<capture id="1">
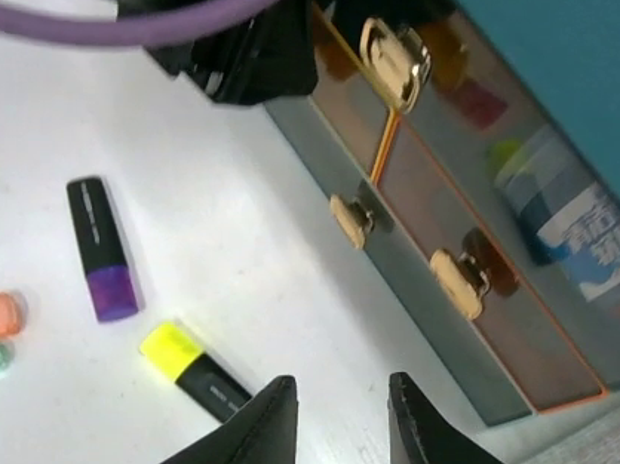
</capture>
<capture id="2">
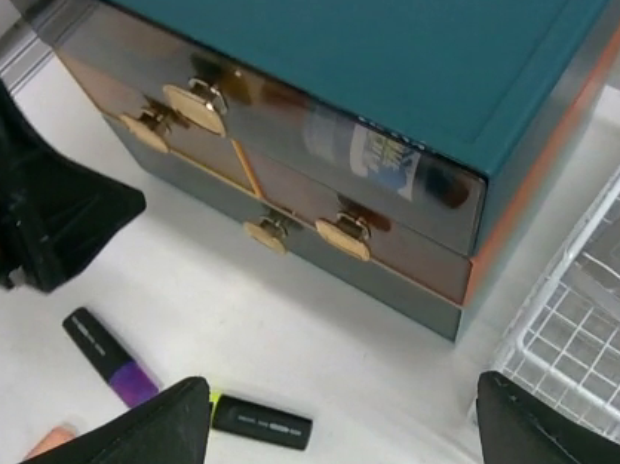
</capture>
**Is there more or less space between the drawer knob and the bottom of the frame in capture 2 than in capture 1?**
More.

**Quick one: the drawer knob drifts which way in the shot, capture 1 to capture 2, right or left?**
Left.

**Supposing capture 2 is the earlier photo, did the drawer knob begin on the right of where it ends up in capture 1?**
No.

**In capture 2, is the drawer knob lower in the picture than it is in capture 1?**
No.

